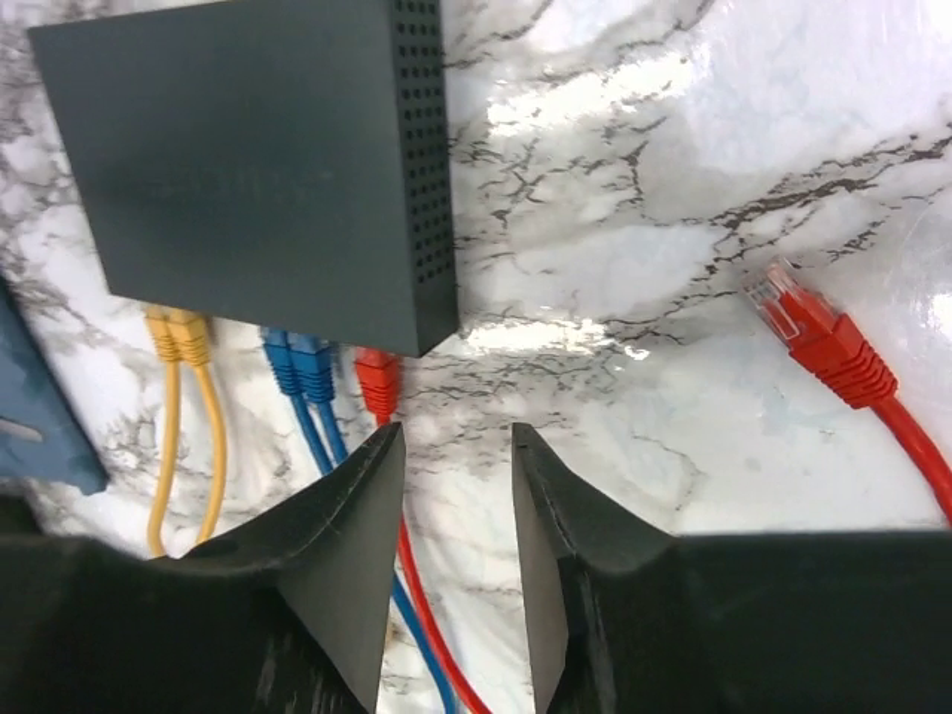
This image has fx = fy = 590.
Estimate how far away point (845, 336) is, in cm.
13.4
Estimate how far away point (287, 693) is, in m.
0.065
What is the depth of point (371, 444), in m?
0.128
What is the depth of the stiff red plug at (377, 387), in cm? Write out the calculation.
Physical size ≈ 1.4 cm
Opposite edges: (360, 387), (399, 387)
Apparent size = 399 - 360 = 39 px
Depth = focal length · physical size / apparent size = 590 · 1.4 / 39 = 21.2 cm
